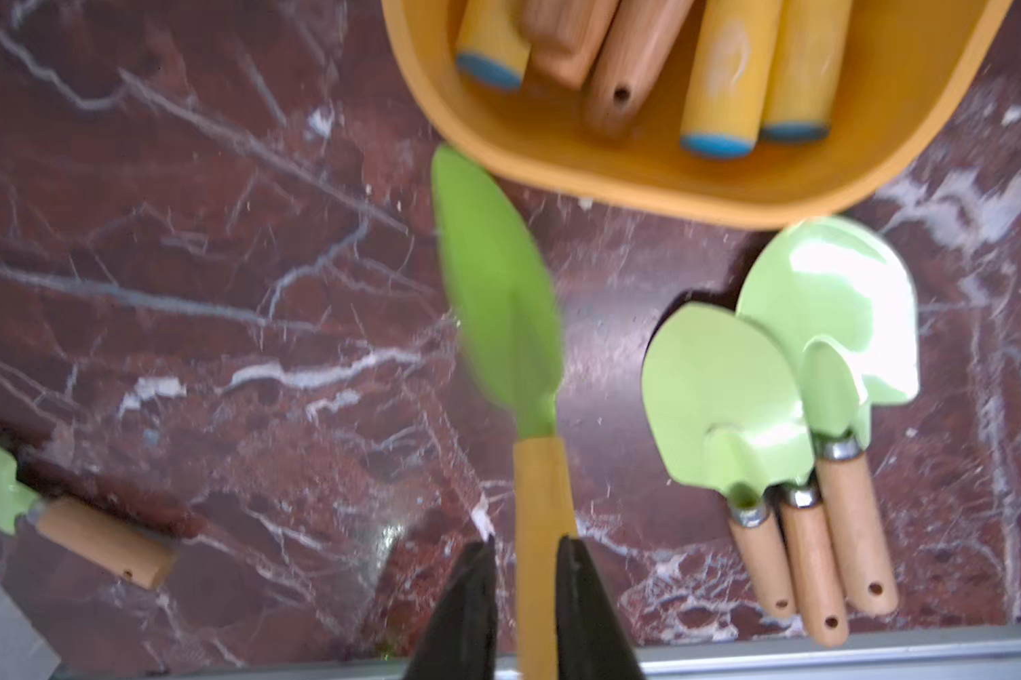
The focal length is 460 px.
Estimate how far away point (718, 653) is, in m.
0.310
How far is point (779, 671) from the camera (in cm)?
31.1
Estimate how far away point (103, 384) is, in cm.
27.0
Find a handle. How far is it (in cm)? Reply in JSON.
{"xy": [73, 524], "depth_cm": 29.1}
